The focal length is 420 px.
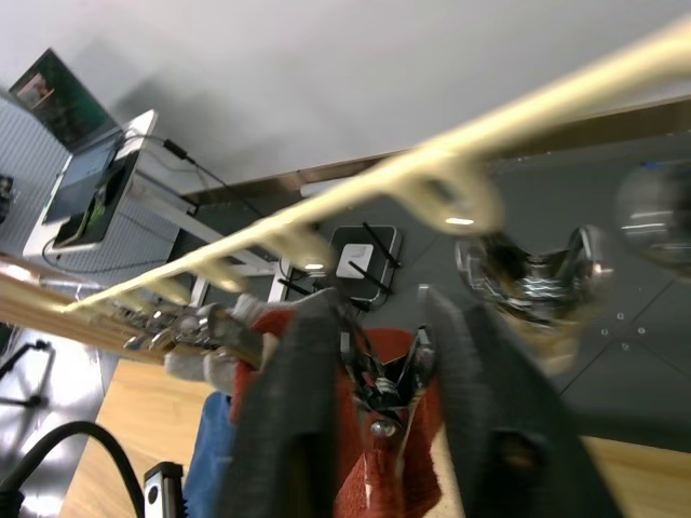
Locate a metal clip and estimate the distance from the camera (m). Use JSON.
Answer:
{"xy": [384, 382], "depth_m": 0.098}

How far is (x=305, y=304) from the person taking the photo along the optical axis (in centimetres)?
9.7

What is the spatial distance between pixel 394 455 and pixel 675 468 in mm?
210

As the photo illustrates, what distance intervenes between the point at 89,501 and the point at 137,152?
789 mm

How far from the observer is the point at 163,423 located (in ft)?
1.60

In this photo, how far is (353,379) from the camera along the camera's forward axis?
9.8 centimetres

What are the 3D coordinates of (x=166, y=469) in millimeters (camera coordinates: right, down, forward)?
(-89, 106, 207)

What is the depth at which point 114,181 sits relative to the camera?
1.02 m

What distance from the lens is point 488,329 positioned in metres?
0.08

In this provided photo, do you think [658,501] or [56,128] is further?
[56,128]

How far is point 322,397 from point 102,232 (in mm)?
1031

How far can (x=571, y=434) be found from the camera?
63 millimetres

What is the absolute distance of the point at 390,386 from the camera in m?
0.10

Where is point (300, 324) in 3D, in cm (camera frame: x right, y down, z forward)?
(-0.9, 1.4, 8.6)

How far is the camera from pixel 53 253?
3.423ft

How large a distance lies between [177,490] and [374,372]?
16.6cm

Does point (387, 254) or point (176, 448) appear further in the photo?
point (387, 254)

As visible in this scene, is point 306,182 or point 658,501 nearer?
point 658,501
